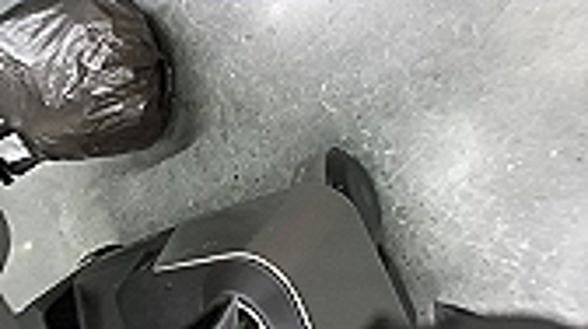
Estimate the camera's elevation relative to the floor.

43.7 centimeters

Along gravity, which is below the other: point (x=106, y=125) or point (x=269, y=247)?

point (x=106, y=125)

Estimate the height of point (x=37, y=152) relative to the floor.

17.0 centimeters

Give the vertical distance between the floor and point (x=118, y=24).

11.3 centimeters

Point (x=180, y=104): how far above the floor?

0.0 centimeters

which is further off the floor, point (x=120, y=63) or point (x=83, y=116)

point (x=83, y=116)

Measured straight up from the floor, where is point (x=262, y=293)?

27.7 centimeters

